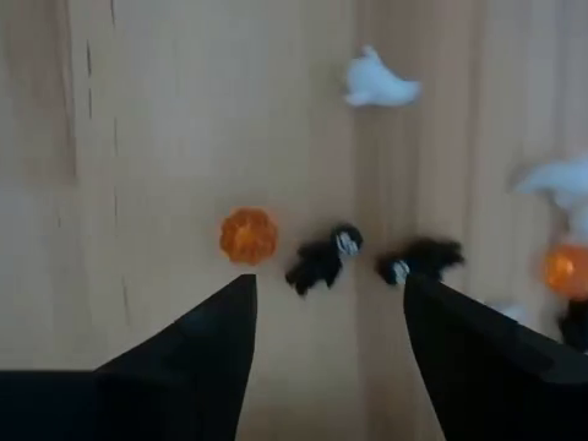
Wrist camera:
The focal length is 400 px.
**Question:** What distance is there between the orange pumpkin @ [249, 235] and the surface at [238, 227] in cm?
**Answer:** 0.5 centimetres

**Question:** what depth is the surface at [238, 227] at
(Unit: cm)
**Answer:** 15.7 centimetres

**Question:** Straight-line distance, the surface at [11, 131] to the surface at [70, 289] in cm?
**Answer:** 6.4 centimetres

**Question:** The surface at [226, 180] from the surface at [195, 404], distance in cm?
**Answer:** 10.8 centimetres

**Question:** If you measured straight from the surface at [199, 103] to the surface at [319, 294] with a ruler, what would you get in cm?
**Answer:** 9.1 centimetres

